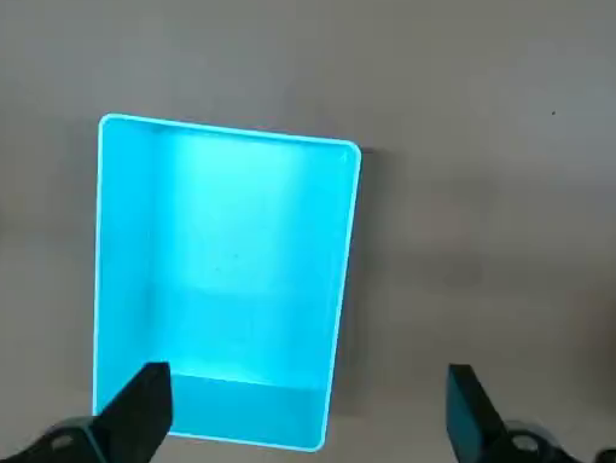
What's the difference between how far the spot at pixel column 602, row 443 is and how far the spot at pixel column 114, row 255 is from the camera (centimeters)? Answer in a sentence.
The camera's distance to the spot at pixel column 602, row 443 is greater than its distance to the spot at pixel column 114, row 255 by 9.4 cm.

The spot at pixel column 311, row 435 is how far from the camera (centimeters)? Answer in a sentence.
Measured from the camera, the spot at pixel column 311, row 435 is 51.1 cm away.

depth of the spot at pixel column 453, row 275
I need it in centimeters. Answer in a sentence.
The camera sees the spot at pixel column 453, row 275 at a depth of 54.3 cm.

From where this photo was taken, how far away is the spot at pixel column 254, row 111 (centimeters)? Answer in a sentence.
The estimated depth of the spot at pixel column 254, row 111 from the camera is 52.0 cm.

Find the depth of the spot at pixel column 391, row 428. I need it in centimeters. Answer in a sentence.
The distance from the camera to the spot at pixel column 391, row 428 is 59.1 cm.

i need the depth for the spot at pixel column 457, row 178
I need it in centimeters. Answer in a sentence.
The camera's distance to the spot at pixel column 457, row 178 comes out to 51.9 cm.

